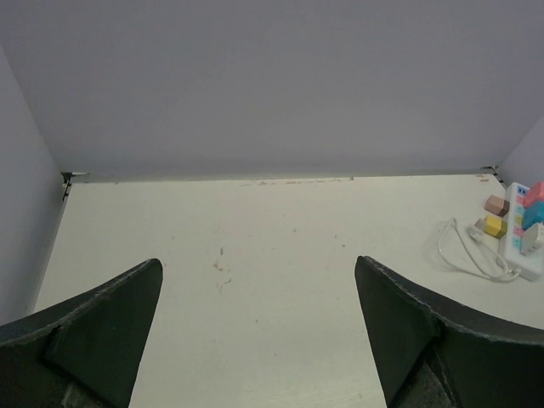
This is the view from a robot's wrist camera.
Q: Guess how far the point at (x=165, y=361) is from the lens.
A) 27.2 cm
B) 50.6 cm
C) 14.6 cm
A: B
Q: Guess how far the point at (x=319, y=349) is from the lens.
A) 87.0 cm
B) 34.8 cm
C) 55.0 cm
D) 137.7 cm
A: C
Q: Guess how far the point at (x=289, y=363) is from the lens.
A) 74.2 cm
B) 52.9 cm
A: B
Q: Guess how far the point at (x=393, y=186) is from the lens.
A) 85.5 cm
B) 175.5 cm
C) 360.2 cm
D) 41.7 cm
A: A
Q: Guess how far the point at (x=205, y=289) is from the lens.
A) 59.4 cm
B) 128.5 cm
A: A
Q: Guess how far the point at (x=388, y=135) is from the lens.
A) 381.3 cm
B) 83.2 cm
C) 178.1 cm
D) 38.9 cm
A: B
